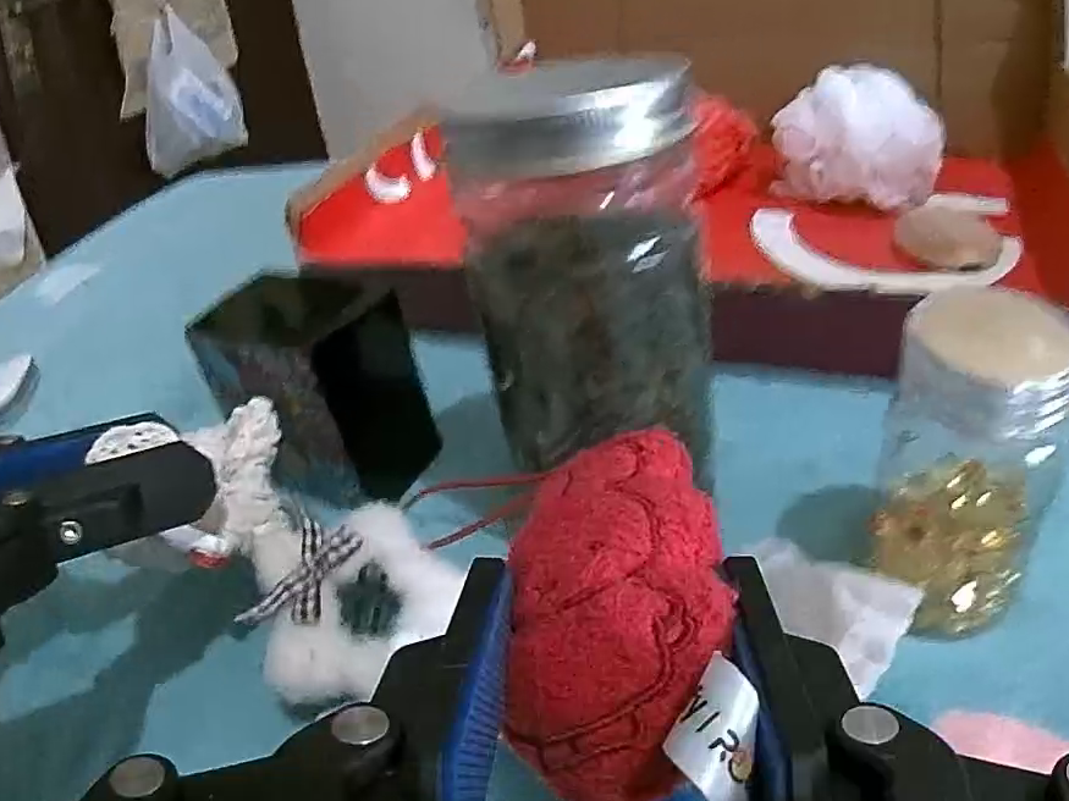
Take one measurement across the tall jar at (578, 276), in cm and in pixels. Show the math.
Real size ≈ 5.3 cm
Opposite edges: (470, 285), (701, 267)
Size in pixels = √((701 − 470)² + (285 − 267)²) = 232 px
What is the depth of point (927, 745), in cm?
7.0
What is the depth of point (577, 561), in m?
0.11
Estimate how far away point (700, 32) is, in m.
0.45
